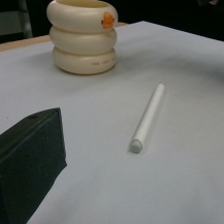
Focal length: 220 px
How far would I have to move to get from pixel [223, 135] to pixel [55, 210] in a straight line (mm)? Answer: Between pixel [223, 135] and pixel [55, 210], the distance is 189 mm.
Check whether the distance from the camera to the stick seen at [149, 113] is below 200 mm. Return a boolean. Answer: false
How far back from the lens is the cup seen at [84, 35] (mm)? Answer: The camera sees the cup seen at [84, 35] at a depth of 330 mm.
